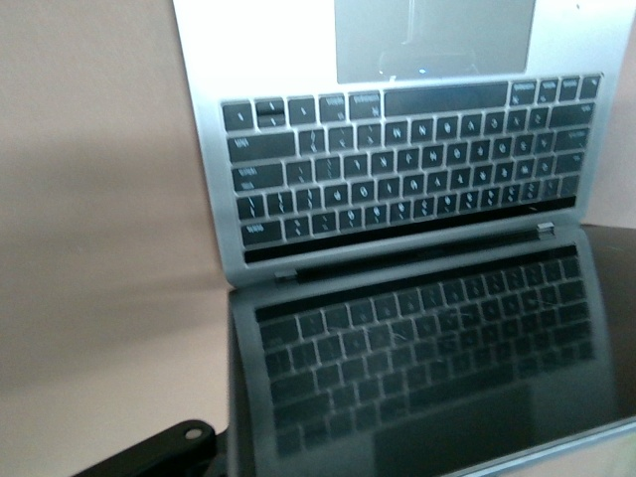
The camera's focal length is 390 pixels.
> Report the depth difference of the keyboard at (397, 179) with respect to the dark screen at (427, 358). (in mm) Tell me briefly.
Roughly 82 mm farther from the camera.
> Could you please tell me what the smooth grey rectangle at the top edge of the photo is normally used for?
It is a trackpad, normally used to move the pointer and click.
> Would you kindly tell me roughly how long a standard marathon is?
About 42.2 kilometres
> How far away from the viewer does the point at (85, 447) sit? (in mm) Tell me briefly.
It's roughly 290 mm from the lens.
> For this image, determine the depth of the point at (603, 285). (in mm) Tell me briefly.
The camera is 236 mm from the point at (603, 285).
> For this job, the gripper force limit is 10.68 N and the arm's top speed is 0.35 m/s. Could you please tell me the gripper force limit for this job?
The gripper force limit is 10.68 N.
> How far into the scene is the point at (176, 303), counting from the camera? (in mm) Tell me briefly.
Approximately 264 mm.
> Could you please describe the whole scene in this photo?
An open silver laptop appears upside down, with its black keys towards the top and its dark, glossy screen below. The keys are reflected in the screen. The surface around it is plain and pale pinkish beige, and part of a black object shows at the lower left.
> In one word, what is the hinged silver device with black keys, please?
Laptop
